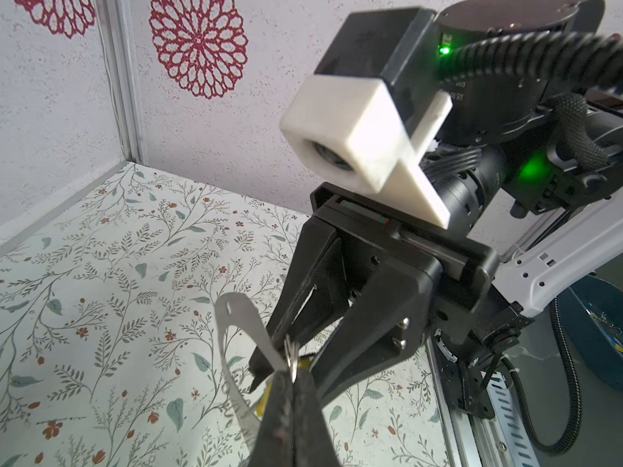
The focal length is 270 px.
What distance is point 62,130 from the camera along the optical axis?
49.2 centimetres

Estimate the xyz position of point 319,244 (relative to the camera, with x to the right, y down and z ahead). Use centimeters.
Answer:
(0.3, 0.6, 14.7)

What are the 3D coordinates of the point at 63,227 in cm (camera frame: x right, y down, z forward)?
(-44.7, -1.0, 45.6)

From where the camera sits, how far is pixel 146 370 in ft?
1.13

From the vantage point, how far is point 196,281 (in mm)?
457

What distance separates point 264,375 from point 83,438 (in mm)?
300

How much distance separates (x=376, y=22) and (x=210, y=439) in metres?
0.39

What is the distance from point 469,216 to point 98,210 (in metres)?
0.61

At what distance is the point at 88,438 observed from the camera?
28.2 cm

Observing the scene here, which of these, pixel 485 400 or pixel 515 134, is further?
pixel 485 400

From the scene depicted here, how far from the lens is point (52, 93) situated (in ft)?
1.49

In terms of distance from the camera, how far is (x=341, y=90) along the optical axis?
0.08m

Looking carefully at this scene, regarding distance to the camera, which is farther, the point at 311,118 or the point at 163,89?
the point at 163,89

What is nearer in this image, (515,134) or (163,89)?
(515,134)

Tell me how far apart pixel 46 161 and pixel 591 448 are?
101.6 centimetres

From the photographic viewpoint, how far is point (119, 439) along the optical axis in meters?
0.29

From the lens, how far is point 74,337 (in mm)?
344
